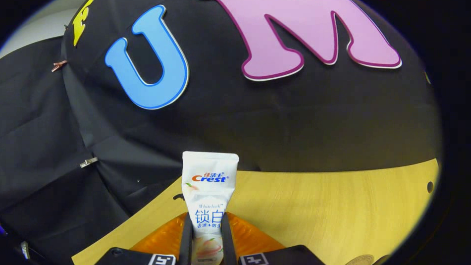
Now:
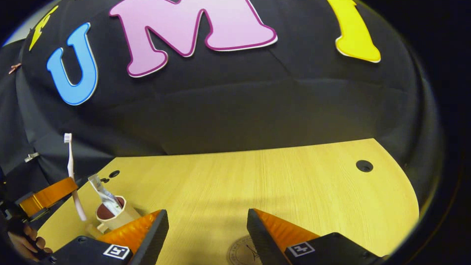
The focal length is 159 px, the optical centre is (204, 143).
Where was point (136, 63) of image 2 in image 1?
[257, 62]
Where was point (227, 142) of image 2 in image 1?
[339, 166]
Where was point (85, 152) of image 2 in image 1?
[156, 160]
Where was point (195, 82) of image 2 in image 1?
[331, 98]
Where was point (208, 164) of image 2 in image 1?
[319, 190]
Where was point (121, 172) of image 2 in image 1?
hidden
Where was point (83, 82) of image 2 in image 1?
[164, 81]
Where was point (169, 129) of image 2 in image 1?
[282, 148]
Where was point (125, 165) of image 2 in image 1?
hidden
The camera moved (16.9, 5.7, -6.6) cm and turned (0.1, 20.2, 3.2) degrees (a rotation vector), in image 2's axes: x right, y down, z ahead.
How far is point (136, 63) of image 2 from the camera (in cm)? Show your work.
Same point in image 1: (257, 62)
Lens distortion: too large to triangulate
Estimated depth ≈ 33.0 cm
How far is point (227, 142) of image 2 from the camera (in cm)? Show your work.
Same point in image 1: (339, 166)
Lens distortion: too large to triangulate
Estimated depth ≈ 48.0 cm
